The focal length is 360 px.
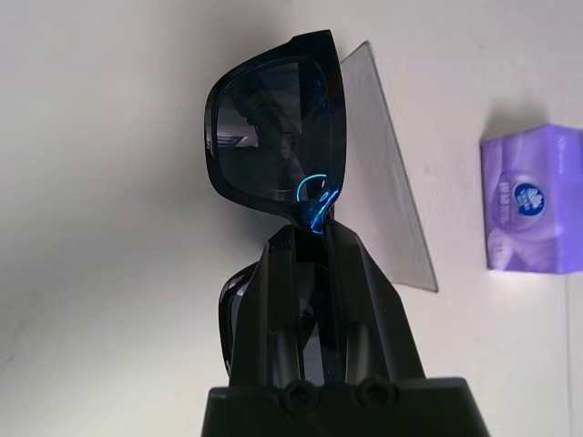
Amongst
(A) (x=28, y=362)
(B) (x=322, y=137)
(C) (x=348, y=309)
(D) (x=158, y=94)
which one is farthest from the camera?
(D) (x=158, y=94)

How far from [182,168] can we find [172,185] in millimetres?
11

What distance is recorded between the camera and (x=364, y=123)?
0.227 m

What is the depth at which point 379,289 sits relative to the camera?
9.4cm

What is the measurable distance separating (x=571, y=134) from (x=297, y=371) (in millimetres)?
312

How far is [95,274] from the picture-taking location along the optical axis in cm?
18.0

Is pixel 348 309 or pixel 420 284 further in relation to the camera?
pixel 420 284

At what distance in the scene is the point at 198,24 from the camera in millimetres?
216

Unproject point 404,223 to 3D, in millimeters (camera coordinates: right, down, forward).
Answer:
(72, 4, 219)

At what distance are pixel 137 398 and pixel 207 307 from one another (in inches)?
2.25

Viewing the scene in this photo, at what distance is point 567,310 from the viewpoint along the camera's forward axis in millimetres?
370

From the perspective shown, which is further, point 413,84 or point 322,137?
point 413,84

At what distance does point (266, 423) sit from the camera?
6.0 centimetres

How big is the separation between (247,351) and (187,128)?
160mm

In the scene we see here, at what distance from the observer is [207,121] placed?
0.426 feet

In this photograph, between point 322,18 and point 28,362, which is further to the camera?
point 322,18

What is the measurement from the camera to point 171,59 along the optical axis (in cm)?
20.7

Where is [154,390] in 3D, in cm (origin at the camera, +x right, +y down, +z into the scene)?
(-7.0, 9.1, 18.7)

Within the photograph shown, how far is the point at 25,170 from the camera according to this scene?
17.1cm

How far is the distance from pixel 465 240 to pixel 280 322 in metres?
0.270

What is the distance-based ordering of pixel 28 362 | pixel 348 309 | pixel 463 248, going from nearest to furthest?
1. pixel 348 309
2. pixel 28 362
3. pixel 463 248

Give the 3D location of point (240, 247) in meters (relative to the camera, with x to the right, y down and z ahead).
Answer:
(-0.027, 0.018, 0.216)
